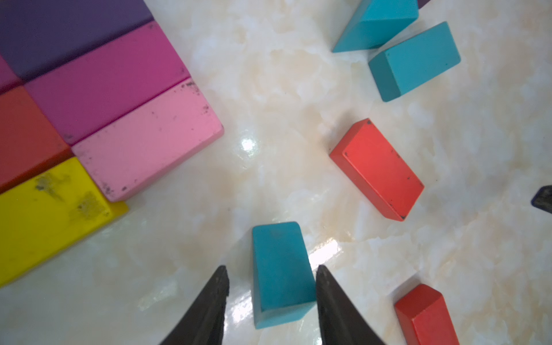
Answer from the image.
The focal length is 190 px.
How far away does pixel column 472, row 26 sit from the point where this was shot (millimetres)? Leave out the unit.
162
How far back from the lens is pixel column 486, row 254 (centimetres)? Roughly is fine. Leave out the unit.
16
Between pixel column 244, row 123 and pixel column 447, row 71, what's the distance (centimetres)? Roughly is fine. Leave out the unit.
17
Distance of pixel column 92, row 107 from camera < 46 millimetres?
no
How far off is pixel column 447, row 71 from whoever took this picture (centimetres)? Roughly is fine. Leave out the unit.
15
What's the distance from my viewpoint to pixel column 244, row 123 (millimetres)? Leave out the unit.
115
